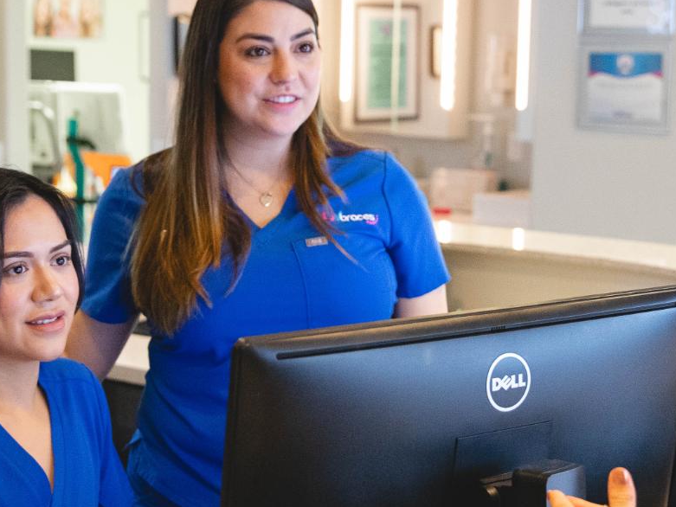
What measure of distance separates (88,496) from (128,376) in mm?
926

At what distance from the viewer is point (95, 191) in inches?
233

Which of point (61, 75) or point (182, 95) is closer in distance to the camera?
point (182, 95)

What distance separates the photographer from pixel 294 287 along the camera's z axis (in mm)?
2105

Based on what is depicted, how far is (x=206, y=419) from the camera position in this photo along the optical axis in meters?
2.05

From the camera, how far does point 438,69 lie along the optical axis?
311 inches

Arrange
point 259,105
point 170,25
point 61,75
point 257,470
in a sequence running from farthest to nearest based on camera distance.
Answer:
point 61,75, point 170,25, point 259,105, point 257,470

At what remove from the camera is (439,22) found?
783 centimetres

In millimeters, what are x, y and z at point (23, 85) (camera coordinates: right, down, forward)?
(-1688, -906, 7876)

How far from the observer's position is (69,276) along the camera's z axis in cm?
181

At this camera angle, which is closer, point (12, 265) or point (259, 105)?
point (12, 265)

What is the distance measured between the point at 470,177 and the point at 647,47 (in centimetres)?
208

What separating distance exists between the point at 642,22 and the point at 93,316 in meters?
3.70

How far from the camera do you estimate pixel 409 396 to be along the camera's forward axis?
4.08ft

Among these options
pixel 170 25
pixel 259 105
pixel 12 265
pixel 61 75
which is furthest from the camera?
pixel 61 75

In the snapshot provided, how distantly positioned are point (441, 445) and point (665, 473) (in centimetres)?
36

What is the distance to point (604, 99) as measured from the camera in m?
5.57

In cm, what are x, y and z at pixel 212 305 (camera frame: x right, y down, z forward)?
(-18, 8, 206)

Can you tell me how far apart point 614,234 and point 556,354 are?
4362mm

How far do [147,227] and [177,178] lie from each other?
82 mm

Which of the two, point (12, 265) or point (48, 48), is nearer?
point (12, 265)

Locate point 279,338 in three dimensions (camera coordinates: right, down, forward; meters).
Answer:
(-0.05, 0.07, 1.19)

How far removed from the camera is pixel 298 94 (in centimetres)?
214
